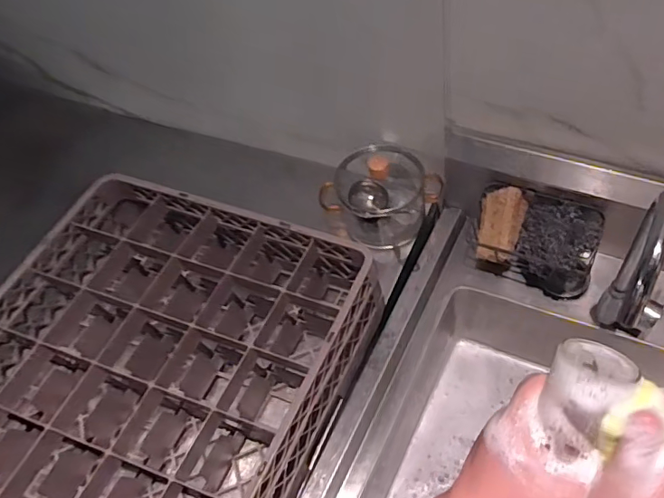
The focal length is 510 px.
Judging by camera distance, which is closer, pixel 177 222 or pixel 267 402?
pixel 267 402

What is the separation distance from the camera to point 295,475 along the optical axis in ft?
2.27

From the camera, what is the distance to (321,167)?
1.22m

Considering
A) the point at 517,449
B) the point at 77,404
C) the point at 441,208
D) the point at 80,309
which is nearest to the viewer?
the point at 517,449

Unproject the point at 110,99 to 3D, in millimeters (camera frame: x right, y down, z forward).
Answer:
(-475, -320, 1343)

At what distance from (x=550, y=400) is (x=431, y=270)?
0.53m

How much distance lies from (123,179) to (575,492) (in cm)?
85.5

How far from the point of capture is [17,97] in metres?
1.35

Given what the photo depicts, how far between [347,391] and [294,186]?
0.61m

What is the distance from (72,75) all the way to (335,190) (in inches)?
28.67

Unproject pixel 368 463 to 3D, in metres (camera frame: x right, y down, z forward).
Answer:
(0.054, 0.311, 0.712)

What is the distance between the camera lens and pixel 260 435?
2.566 ft

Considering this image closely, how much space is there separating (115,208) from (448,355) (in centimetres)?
64.7

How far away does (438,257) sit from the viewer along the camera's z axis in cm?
88.7

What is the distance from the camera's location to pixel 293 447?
65.8cm

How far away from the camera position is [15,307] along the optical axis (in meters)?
0.89

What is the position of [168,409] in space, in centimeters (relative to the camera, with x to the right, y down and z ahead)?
(-23.1, 24.0, 78.4)

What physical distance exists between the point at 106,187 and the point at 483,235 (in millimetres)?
623

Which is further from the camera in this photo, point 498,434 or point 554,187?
point 554,187

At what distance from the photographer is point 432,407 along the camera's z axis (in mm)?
938

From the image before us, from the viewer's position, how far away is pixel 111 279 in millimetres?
923

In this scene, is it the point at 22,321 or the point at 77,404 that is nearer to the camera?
the point at 77,404

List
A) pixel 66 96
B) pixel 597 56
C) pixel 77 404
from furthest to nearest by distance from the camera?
pixel 66 96 > pixel 77 404 > pixel 597 56
